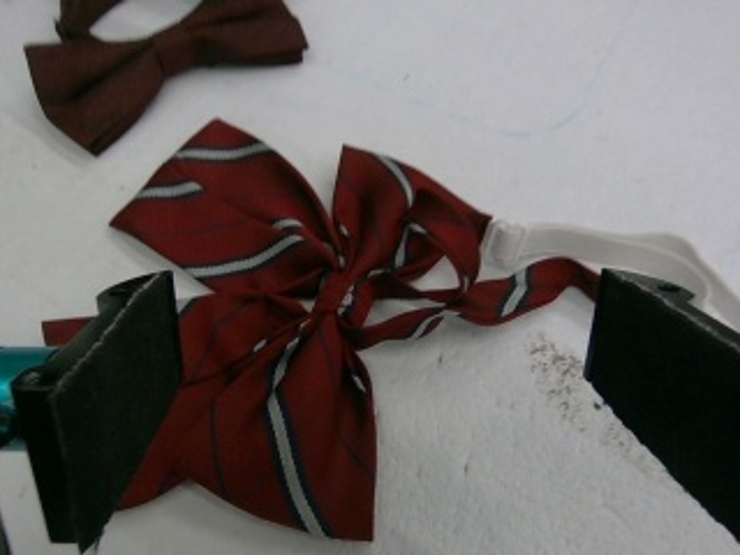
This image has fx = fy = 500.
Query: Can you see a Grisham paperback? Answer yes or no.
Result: No.
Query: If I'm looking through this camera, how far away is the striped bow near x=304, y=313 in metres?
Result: 0.159 m.
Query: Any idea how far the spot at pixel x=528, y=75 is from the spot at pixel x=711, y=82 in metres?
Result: 0.083 m.
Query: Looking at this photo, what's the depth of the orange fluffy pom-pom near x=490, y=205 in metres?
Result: I don't see the orange fluffy pom-pom anywhere in the frame.
